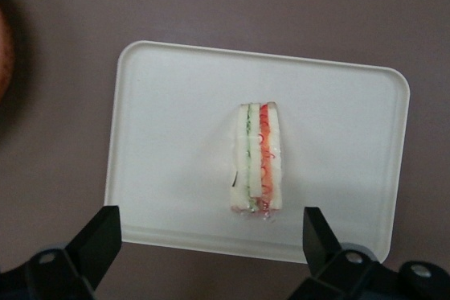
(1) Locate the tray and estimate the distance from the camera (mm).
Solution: (163, 123), 412 millimeters
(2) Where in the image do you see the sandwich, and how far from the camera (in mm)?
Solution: (256, 158), 349 millimeters
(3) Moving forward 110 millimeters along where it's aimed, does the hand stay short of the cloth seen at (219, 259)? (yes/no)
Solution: Cloth not found
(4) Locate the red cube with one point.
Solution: No red cube in this image
